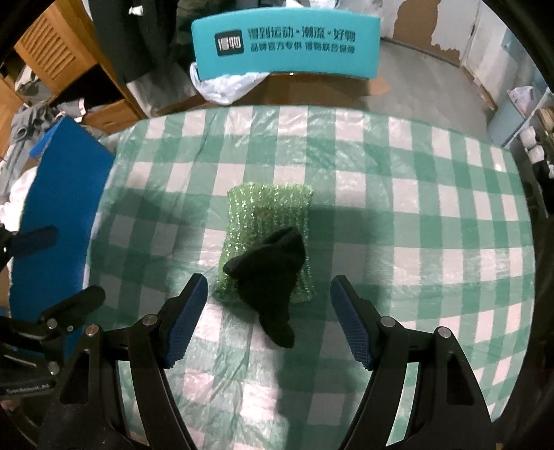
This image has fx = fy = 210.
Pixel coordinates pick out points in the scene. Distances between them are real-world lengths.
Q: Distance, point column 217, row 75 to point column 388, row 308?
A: About 45.0 cm.
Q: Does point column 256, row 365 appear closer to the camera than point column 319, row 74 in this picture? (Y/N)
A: Y
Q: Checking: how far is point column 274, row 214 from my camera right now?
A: Depth: 18.7 cm.
